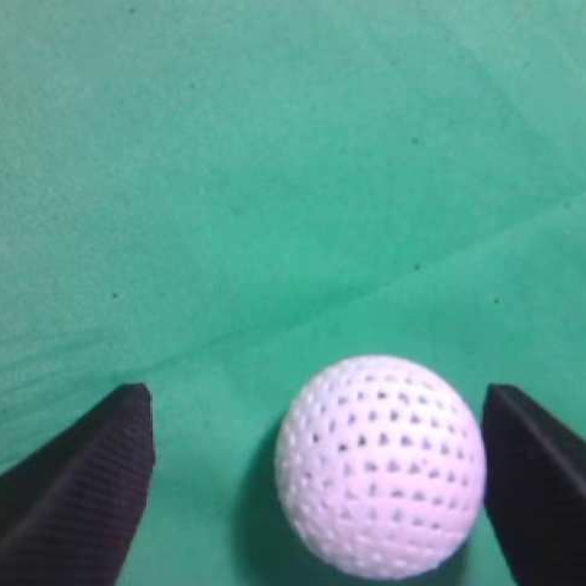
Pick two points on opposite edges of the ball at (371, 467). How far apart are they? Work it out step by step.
Actual size ≈ 3.8 cm
Edges: (275, 467), (486, 467)
Size in the image = 486 - 275 = 211 px
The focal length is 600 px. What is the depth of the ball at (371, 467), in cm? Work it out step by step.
Depth = focal length × actual size / size in the image = 600 × 3.8 / 211 = 10.8 cm
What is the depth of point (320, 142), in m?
0.14
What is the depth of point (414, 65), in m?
0.14
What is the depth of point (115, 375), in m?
0.14
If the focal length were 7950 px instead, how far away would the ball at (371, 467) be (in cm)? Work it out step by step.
Depth = focal length × actual size / size in the image = 7950 × 3.8 / 211 = 143.2 cm
